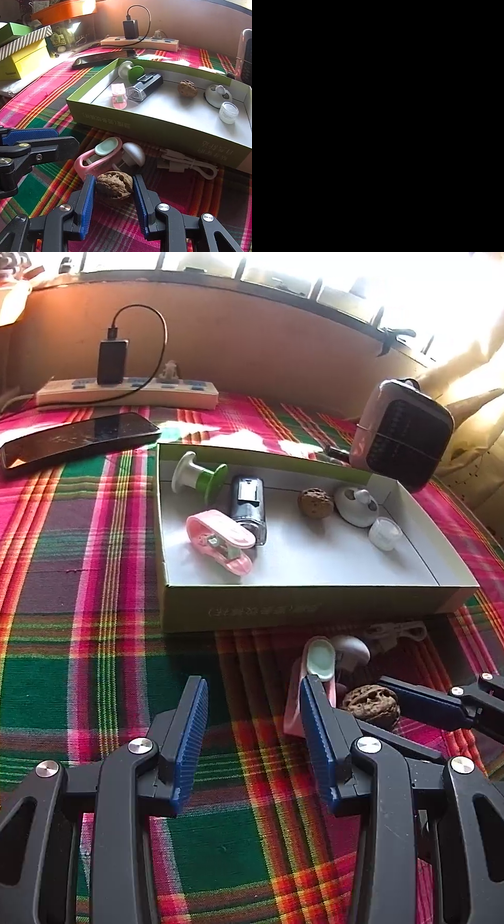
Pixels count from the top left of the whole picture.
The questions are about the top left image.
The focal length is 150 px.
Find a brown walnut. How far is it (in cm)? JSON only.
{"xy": [114, 184], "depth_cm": 10.3}
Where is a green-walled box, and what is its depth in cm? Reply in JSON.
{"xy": [162, 126], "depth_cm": 12.6}
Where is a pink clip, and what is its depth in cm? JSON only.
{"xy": [97, 156], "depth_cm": 13.4}
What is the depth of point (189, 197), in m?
0.112
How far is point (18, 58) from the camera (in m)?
0.345
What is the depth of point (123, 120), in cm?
14.5
